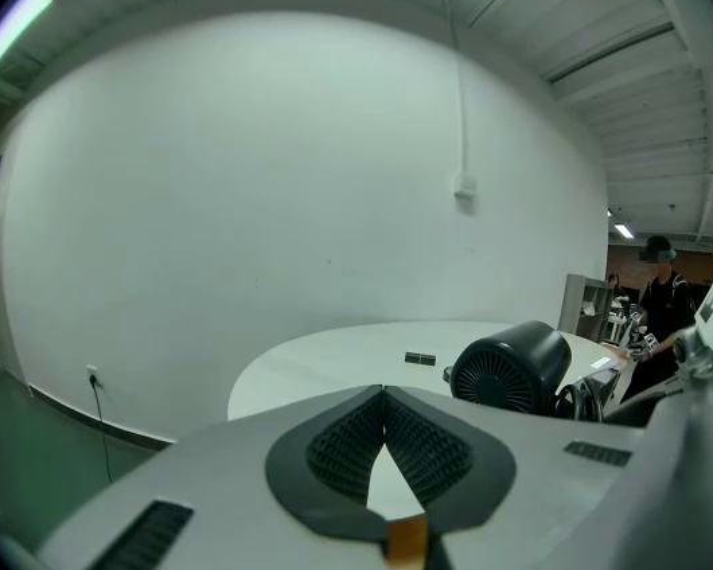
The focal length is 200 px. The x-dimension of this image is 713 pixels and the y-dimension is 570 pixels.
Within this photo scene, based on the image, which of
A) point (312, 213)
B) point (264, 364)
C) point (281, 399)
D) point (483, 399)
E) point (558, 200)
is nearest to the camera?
point (483, 399)

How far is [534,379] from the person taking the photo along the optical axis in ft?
0.273

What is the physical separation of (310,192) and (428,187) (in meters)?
0.453

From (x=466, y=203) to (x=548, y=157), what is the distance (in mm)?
865

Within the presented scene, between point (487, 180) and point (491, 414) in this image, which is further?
point (487, 180)

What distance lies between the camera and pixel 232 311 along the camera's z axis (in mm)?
664

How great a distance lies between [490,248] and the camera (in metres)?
0.813

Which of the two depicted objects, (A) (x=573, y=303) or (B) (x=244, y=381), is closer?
(B) (x=244, y=381)

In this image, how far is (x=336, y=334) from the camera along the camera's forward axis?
629 millimetres

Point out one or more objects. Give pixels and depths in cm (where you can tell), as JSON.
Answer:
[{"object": "person", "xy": [657, 295]}, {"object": "hair dryer", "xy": [509, 367], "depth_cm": 9.7}]

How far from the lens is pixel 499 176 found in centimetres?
78.0

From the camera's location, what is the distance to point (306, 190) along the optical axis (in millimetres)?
661

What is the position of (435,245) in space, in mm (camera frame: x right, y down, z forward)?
(311, -161, 763)

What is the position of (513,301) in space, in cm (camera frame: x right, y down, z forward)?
(82.1, 8.7, 87.9)

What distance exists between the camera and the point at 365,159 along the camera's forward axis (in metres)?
0.679

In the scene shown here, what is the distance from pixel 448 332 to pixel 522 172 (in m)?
0.981

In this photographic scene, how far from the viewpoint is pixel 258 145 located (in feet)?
2.008

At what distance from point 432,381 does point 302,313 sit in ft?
1.595
